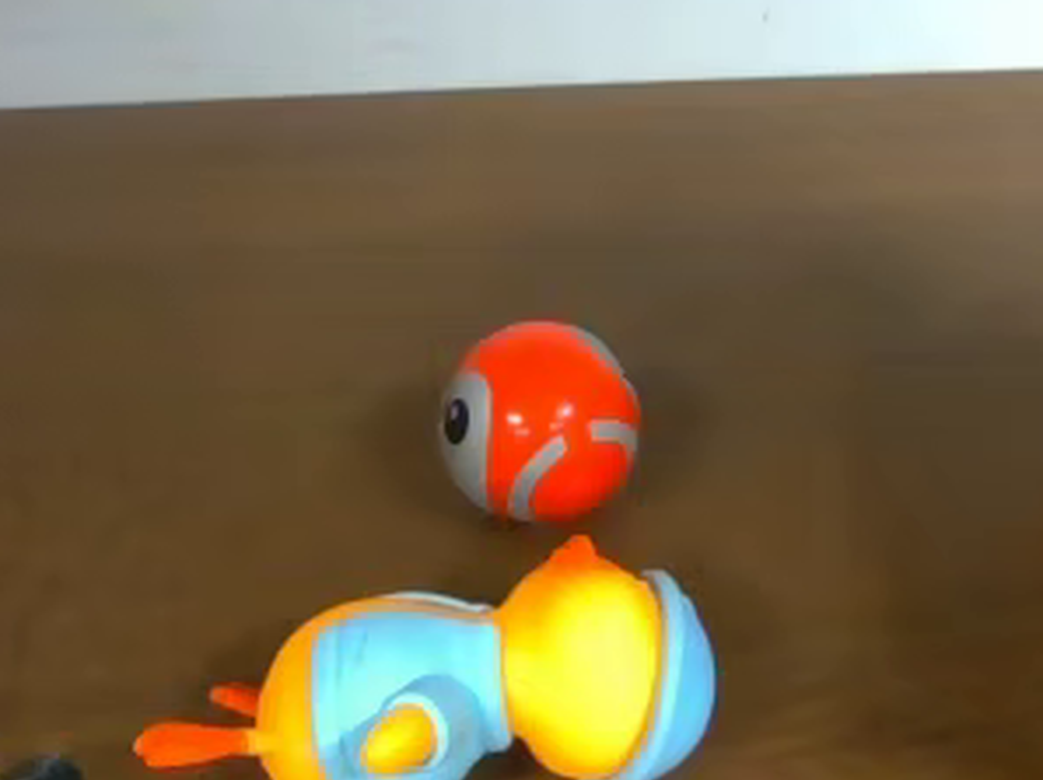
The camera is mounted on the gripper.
What width must the gripper clear to close on the red ball located at (544, 403)?
About 2.2 inches.

Please estimate how far the orange-and-blue duck toy located at (418, 676) lies from the red ball located at (544, 403).
About 3.8 inches.

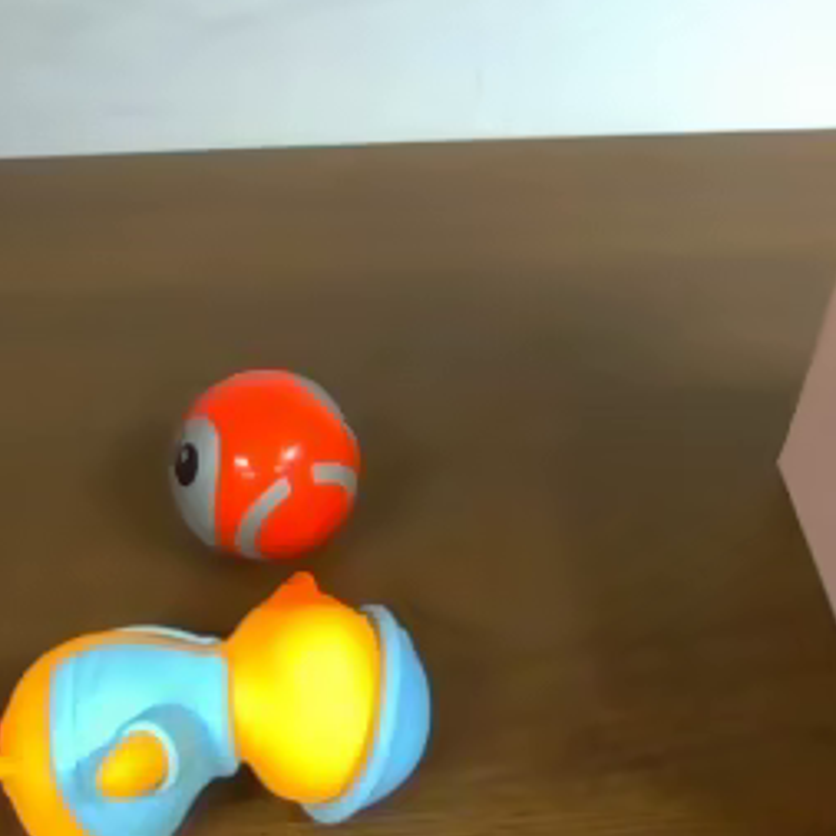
Please estimate how far the red ball located at (269, 447) lies from the orange-and-blue duck toy located at (150, 705).
About 3.8 inches.

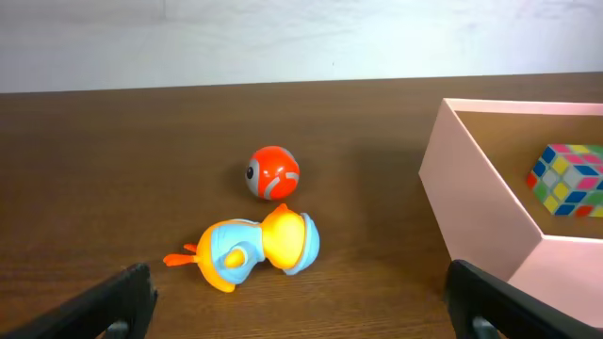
Please estimate how far the colourful cube located at (566, 174) lies from the red ball located at (273, 169).
About 11.7 inches.

